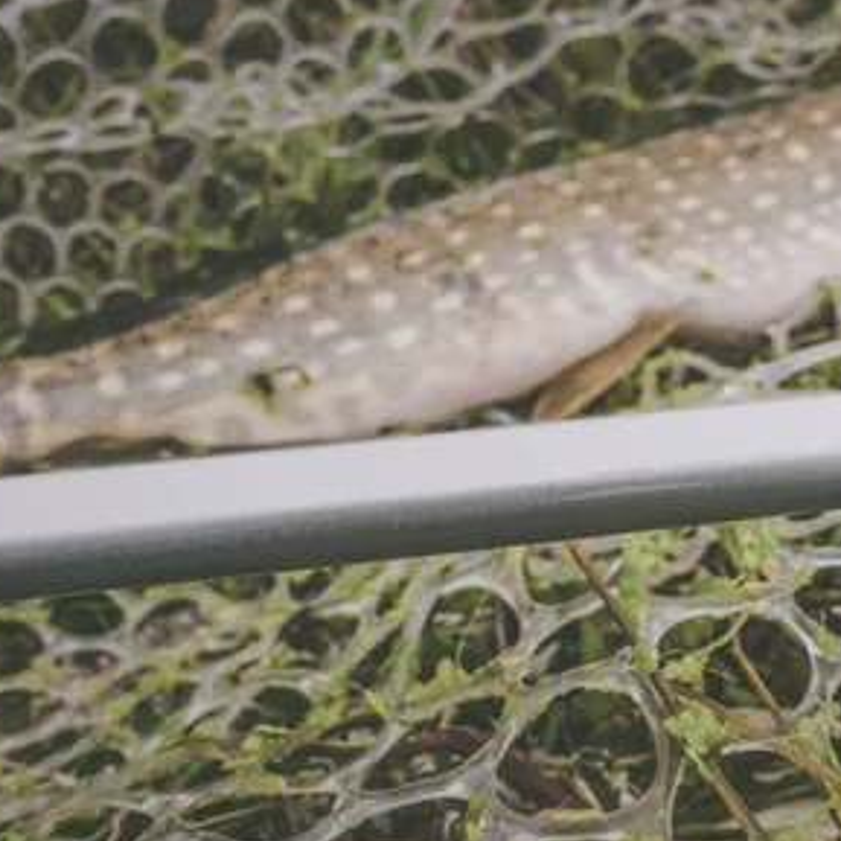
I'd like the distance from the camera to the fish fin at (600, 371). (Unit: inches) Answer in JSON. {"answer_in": 16.1}
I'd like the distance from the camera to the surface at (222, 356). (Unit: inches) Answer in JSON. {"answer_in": 15.4}
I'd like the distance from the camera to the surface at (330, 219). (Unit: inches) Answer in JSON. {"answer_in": 16.9}
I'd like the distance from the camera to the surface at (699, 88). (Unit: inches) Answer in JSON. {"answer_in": 17.6}
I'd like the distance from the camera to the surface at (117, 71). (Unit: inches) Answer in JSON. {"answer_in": 16.4}
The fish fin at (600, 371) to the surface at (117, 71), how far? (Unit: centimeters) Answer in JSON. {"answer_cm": 16.6}
